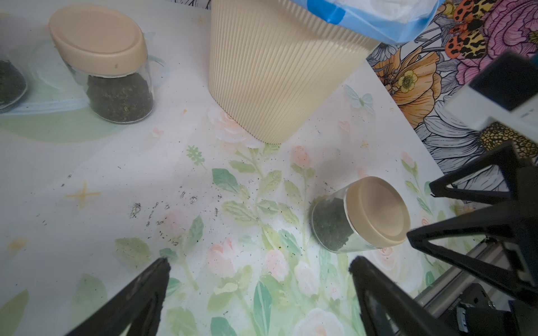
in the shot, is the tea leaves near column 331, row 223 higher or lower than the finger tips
The tea leaves near column 331, row 223 is higher in the shot.

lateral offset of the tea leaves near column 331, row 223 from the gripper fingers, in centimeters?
Maybe 9.8 cm to the right.

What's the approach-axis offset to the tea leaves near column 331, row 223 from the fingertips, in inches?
About 5.6 in, forward only.

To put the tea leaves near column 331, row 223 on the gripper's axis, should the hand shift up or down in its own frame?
You'd move down.

